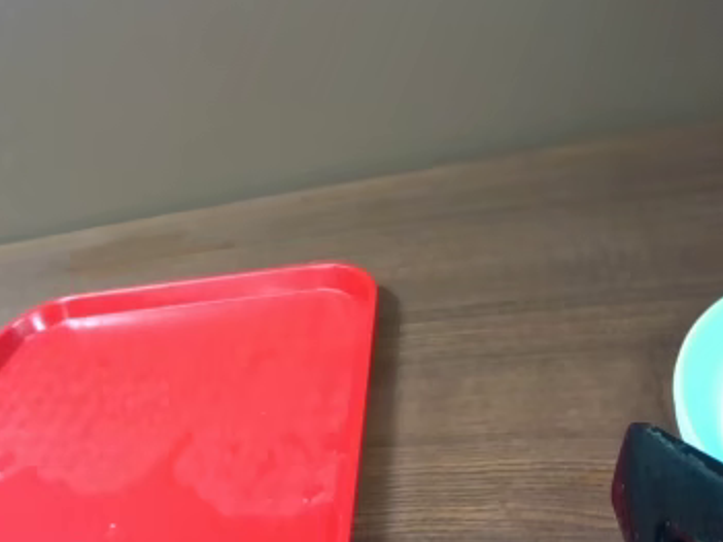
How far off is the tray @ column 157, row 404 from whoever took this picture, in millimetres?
410 millimetres
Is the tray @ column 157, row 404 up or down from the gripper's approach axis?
down
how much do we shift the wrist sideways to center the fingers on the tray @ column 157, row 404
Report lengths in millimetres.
left: 86 millimetres
